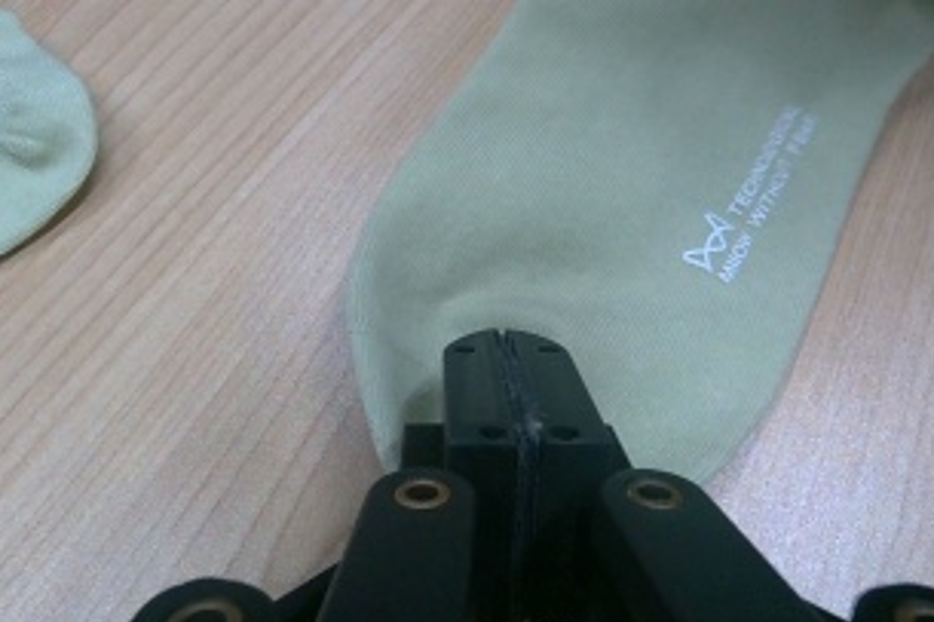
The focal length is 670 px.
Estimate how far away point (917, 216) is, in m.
0.134
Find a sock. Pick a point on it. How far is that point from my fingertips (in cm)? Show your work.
Where the fingertips would meet: pixel (494, 412), depth ≈ 11.4 cm
Sock: pixel (610, 206), depth ≈ 11.8 cm
Ahead = object depth - fingertip depth = 11.8 - 11.4 = 0.4 cm
Right of the fingertips ≈ 2.1 cm
Down from the fingertips ≈ -3.6 cm
Distance = √(ahead² + right² + down²) = √(0.4² + 2.1² + (-3.6)²) = 4.2 cm
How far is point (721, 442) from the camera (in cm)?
10.5
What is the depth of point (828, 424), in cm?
11.3
